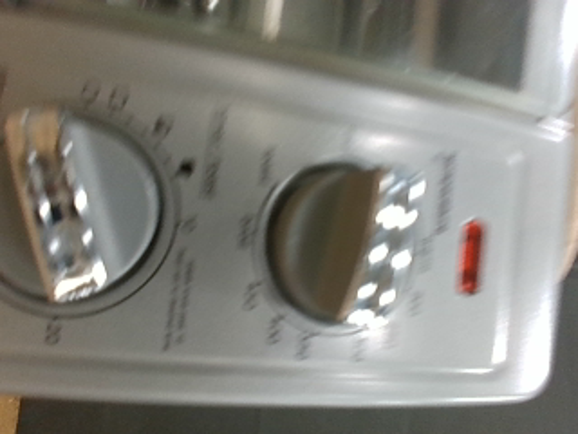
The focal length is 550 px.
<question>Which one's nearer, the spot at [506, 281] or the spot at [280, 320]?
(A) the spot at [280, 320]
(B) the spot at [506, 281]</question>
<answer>A</answer>
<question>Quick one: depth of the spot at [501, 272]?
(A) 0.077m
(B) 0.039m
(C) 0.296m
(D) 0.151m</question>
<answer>D</answer>
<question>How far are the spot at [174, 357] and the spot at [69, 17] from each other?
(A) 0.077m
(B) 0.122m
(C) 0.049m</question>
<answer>A</answer>
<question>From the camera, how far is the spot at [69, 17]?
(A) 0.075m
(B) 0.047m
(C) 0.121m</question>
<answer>C</answer>
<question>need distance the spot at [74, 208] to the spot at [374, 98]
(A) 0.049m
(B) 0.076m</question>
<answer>B</answer>
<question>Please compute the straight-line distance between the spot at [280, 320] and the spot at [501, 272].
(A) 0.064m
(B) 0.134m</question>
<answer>A</answer>
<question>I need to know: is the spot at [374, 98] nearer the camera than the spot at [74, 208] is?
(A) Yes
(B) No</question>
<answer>B</answer>
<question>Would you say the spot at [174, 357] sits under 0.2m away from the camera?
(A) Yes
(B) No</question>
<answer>A</answer>
